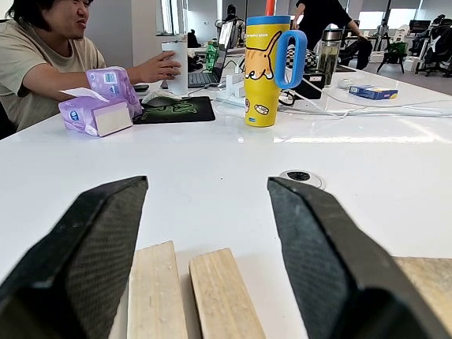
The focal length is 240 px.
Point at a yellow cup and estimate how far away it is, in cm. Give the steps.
Location: (268, 35)
Edge pixels: (246, 70), (302, 72)
Size in pixels = √((302 − 246)² + (72 − 70)²) = 56 px
Actual size ≈ 11.2 cm
Depth = focal length × actual size / size in pixels = 240 × 11.2 / 56 = 48.0 cm
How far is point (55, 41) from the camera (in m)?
0.827
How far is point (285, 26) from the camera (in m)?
0.436
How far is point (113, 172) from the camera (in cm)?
35.9
